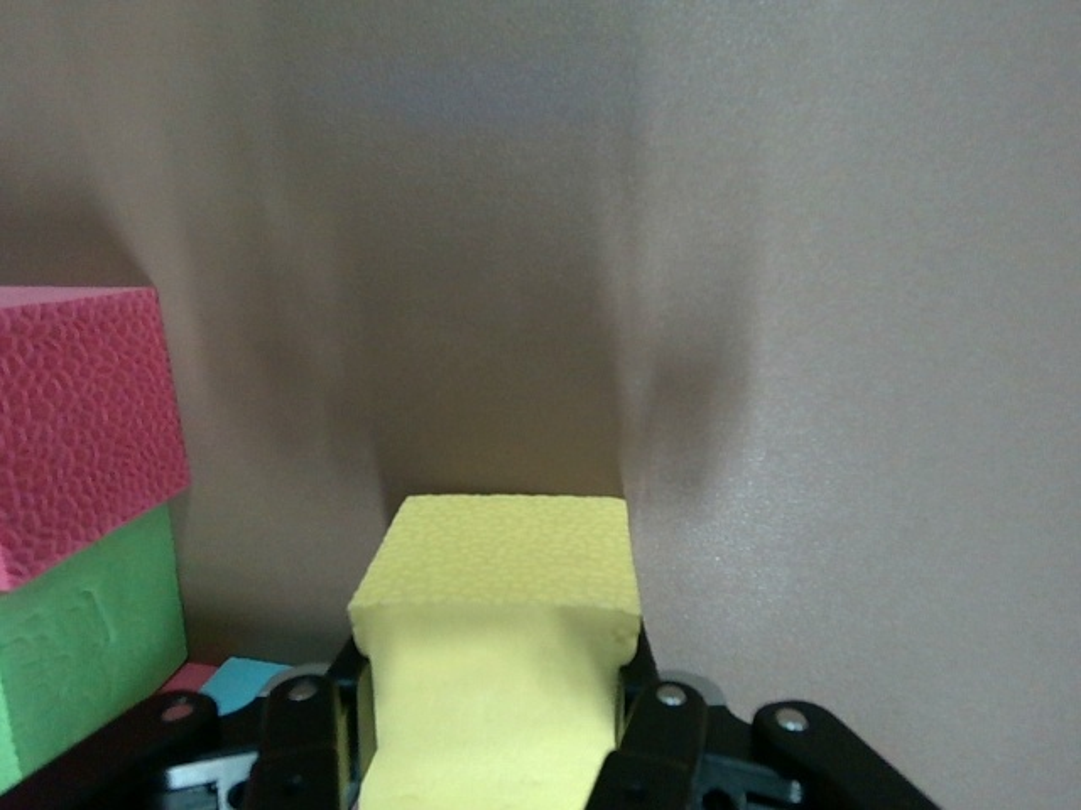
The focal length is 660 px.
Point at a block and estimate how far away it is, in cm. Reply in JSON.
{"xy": [92, 448], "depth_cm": 15.8}
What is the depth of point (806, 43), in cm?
14.2
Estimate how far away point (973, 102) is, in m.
0.141
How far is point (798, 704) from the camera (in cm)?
10.8
